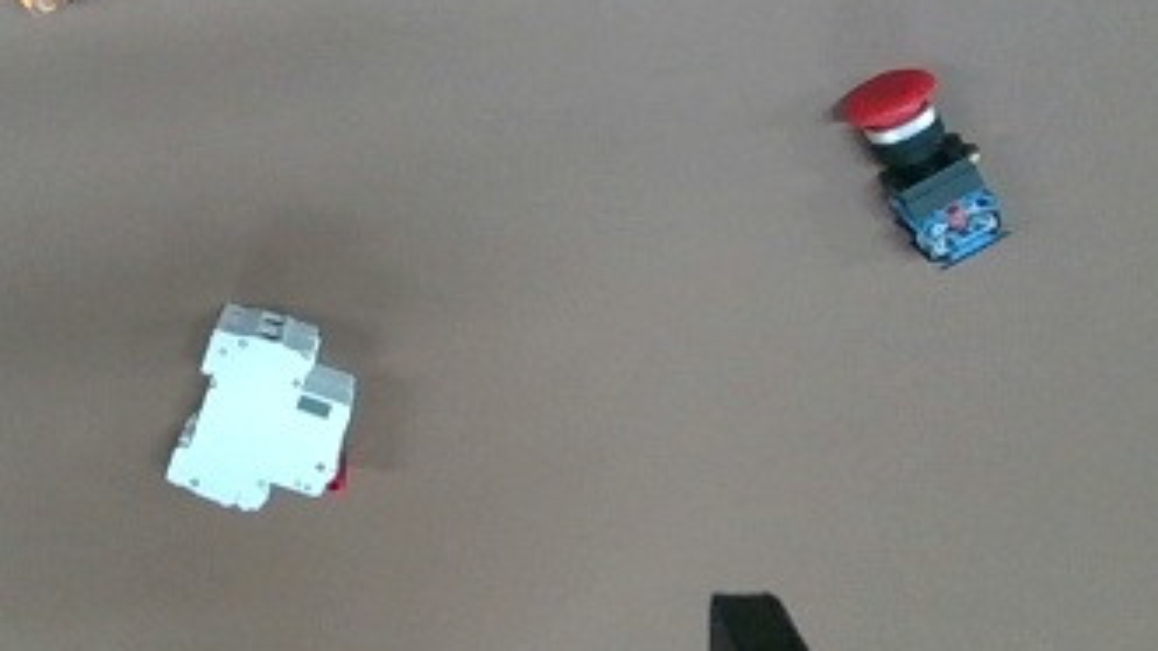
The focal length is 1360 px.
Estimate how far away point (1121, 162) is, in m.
0.573
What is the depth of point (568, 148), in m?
0.580
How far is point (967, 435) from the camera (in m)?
0.600
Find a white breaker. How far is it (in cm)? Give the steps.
Pixel: (264, 411)
Edges: (240, 508), (303, 322)
Apparent size = sqrt((303 - 240)^2 + (508 - 322)^2) = 196 px
Physical size ≈ 8.4 cm
Distance from the camera = focal length * physical size / apparent size = 1360 * 8.4 / 196 = 58.3 cm
